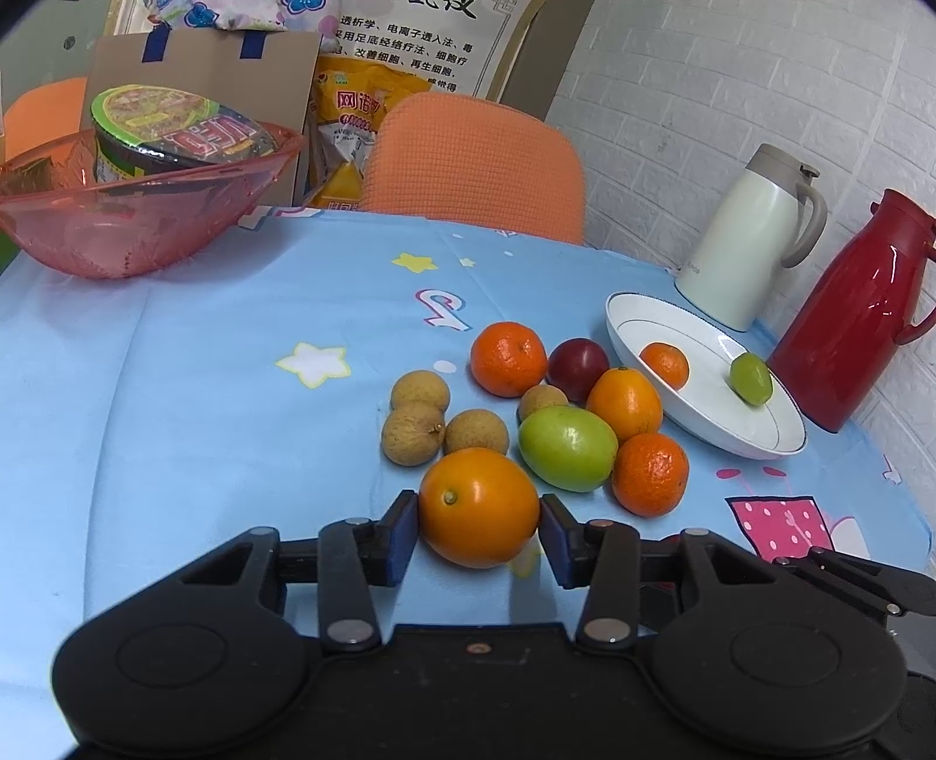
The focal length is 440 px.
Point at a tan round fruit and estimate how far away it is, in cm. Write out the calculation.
Location: (414, 428)
Edge pixels: (402, 464), (422, 403)
Apparent span = √((422 − 402)² + (464 − 403)²) = 64 px
Real span ≈ 2.7 cm
Distance = focal length × real span / apparent span = 440 × 2.7 / 64 = 18.6 cm
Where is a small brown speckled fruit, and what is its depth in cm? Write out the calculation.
Location: (420, 386)
Edge pixels: (392, 388), (449, 392)
Apparent span = √((449 − 392)² + (392 − 388)²) = 57 px
Real span ≈ 2.6 cm
Distance = focal length × real span / apparent span = 440 × 2.6 / 57 = 20.1 cm
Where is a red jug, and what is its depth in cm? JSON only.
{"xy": [853, 323], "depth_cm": 33.5}
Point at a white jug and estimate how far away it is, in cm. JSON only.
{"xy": [749, 238], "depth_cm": 44.5}
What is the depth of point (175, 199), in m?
0.17
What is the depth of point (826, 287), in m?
0.36
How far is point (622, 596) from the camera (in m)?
0.07
